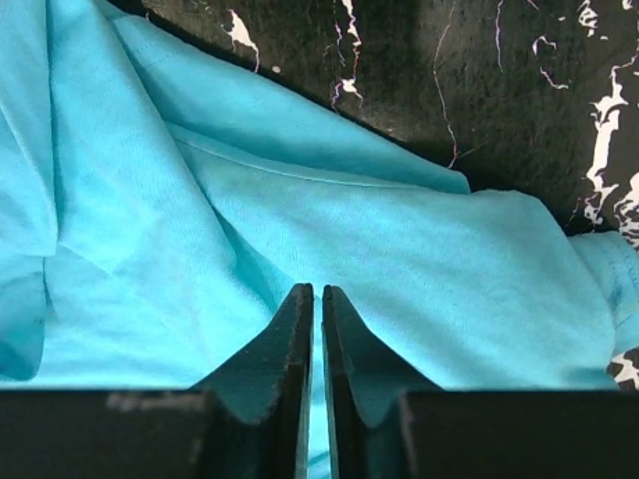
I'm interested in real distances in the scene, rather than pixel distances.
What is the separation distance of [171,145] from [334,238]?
0.07 metres

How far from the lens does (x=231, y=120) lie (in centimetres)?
20.7

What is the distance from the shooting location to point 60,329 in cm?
26.9

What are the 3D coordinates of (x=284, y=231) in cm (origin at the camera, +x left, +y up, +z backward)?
(1.3, 0.3, -20.3)

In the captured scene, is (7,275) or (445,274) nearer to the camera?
(445,274)

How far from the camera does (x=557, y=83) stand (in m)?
0.20

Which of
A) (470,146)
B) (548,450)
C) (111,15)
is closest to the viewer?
(548,450)

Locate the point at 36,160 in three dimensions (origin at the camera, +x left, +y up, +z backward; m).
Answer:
(0.104, 0.029, -0.199)

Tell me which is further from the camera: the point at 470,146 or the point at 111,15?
the point at 470,146

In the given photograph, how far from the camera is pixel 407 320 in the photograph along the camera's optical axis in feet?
0.68

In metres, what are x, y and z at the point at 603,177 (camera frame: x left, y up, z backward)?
(-0.116, 0.026, -0.220)

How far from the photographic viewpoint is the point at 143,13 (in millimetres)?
198

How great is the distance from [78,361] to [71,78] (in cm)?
15.7

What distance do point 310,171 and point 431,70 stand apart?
0.06m

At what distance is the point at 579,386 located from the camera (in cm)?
21.6

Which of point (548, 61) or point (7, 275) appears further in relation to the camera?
point (7, 275)

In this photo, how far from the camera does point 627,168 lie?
0.22 meters

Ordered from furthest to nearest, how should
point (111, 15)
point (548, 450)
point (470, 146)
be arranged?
point (470, 146) → point (111, 15) → point (548, 450)

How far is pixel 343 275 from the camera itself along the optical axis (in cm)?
20.6

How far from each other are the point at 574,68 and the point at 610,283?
8.5cm

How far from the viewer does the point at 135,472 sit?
0.102ft

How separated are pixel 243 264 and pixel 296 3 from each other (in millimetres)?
100

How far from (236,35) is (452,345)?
0.14 meters
